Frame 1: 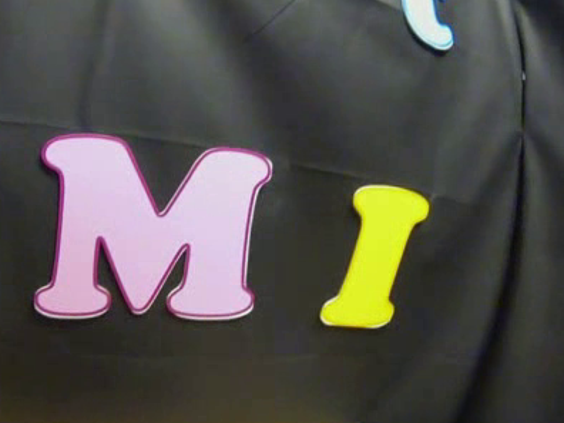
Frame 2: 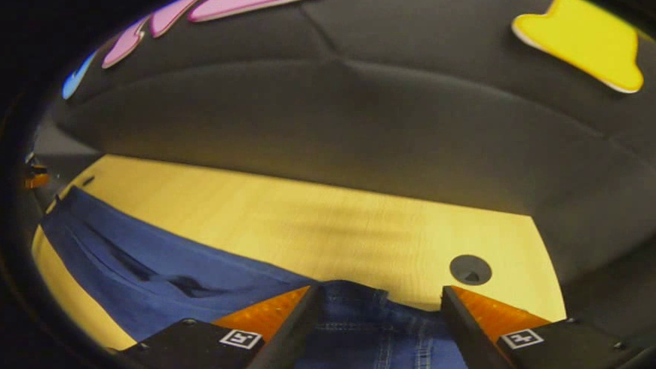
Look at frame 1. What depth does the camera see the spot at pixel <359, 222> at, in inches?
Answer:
It's 34.7 in away.
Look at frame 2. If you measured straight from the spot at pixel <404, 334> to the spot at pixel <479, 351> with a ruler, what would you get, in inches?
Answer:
It comes to 5.2 in.
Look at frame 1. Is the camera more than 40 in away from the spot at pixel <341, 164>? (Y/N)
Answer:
N.
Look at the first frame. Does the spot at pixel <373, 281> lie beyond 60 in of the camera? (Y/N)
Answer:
N.
